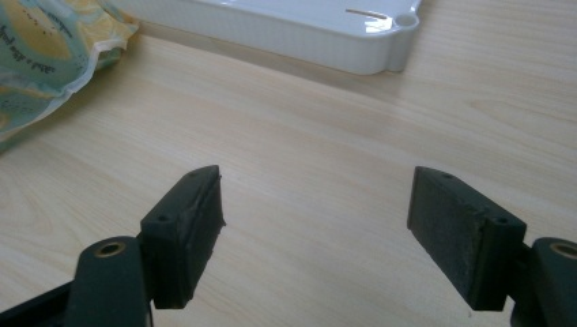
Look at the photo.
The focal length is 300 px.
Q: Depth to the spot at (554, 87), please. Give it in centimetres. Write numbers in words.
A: nineteen centimetres
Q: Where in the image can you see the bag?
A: (48, 47)
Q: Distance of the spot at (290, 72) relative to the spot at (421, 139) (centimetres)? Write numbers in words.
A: eleven centimetres
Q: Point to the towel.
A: no towel in this image
